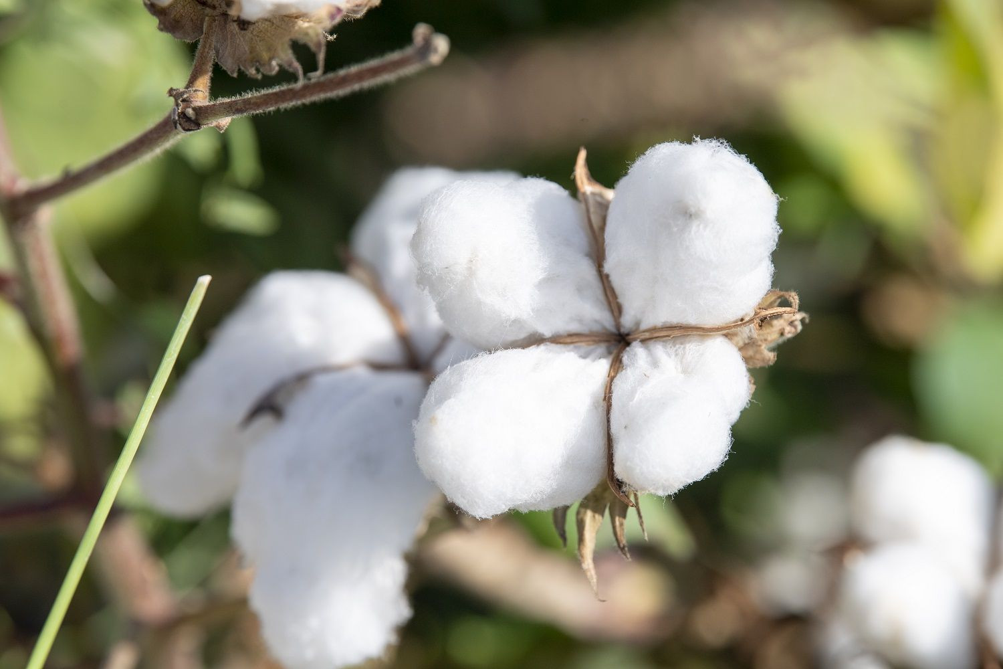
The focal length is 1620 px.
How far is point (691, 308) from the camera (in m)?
0.289
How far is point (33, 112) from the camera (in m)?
0.447
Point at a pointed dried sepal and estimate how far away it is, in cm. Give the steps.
Location: (591, 530)
Opposite edges: (596, 596), (600, 484)
Span in pixels = √((600 - 596)² + (596 - 484)²) = 112 px
True span ≈ 2.1 cm
Depth = focal length × true span / span in pixels = 1620 × 2.1 / 112 = 30.4 cm
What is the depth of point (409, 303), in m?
0.368
